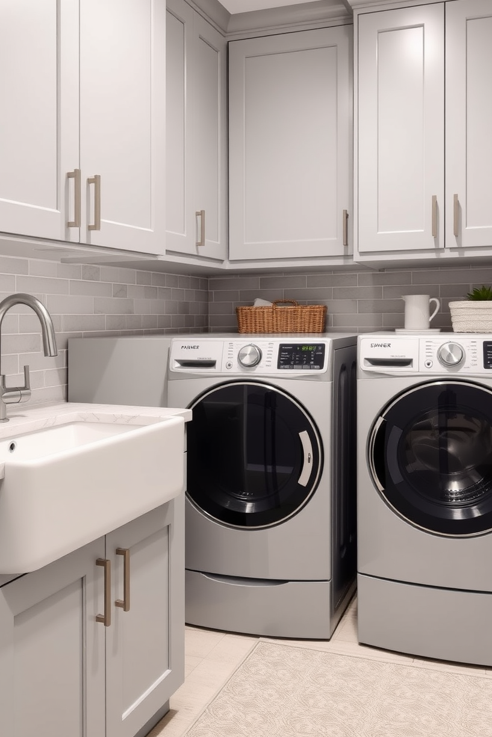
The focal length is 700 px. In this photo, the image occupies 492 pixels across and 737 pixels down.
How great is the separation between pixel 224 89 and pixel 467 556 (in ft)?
7.06

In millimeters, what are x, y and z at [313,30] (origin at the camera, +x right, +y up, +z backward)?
(282, 1413, -2952)

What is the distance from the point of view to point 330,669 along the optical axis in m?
2.37

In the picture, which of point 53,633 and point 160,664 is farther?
point 160,664

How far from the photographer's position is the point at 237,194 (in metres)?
3.11

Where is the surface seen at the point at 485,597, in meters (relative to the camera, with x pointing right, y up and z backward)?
(0.81, -0.77, -2.37)

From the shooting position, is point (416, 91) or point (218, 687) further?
point (416, 91)

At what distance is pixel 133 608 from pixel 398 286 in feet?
6.72

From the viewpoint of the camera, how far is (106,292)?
9.06 ft

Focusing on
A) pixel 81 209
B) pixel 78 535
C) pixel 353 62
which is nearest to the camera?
pixel 78 535

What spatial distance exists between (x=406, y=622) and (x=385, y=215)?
1.55 meters

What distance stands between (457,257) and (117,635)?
1893 millimetres

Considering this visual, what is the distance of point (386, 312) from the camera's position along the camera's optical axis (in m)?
3.29

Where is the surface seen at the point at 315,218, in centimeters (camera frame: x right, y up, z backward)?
(30, 64, -301)

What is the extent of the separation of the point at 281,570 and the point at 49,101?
172 centimetres

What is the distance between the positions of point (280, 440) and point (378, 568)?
0.58 meters

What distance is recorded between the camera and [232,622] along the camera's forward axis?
2618 millimetres

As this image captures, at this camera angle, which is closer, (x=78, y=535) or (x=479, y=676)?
(x=78, y=535)

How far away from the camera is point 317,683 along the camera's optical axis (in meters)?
2.27

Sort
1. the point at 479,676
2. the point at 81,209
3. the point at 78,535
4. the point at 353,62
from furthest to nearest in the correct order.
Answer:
the point at 353,62, the point at 479,676, the point at 81,209, the point at 78,535

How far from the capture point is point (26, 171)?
1714 millimetres

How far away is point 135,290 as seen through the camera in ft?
9.77

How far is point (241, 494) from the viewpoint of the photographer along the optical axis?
2.59 m
